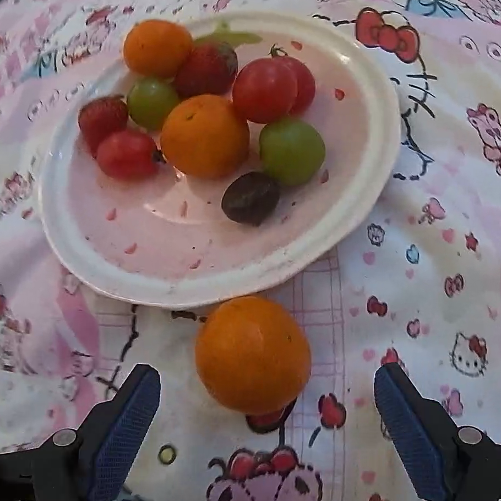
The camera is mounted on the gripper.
### Would the green grape located at (291,145) make it through a 1 cm-wide passage? Format: JSON
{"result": false}

### Determine the physical width of the small dark fruit located at (251,197). Give it in cm. Format: JSON
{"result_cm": 2.3}

### Looking at the orange fruit located at (251,349), how wide is it (cm)? Format: JSON
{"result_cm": 3.9}

### The green grape located at (291,145) is how far from the camera (cm)? Format: JSON
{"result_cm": 14.1}

